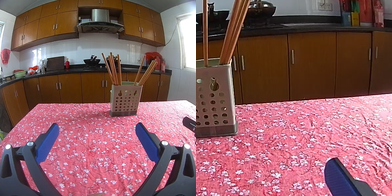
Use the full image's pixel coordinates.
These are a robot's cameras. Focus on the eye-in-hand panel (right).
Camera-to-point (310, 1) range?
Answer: 1.96 metres
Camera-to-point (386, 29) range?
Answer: 1.70 metres
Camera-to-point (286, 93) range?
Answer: 1.62 metres
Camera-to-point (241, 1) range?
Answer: 0.27 metres
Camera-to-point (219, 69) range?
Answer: 0.32 metres
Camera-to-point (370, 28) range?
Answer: 1.65 metres
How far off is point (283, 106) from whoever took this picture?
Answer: 0.51 metres
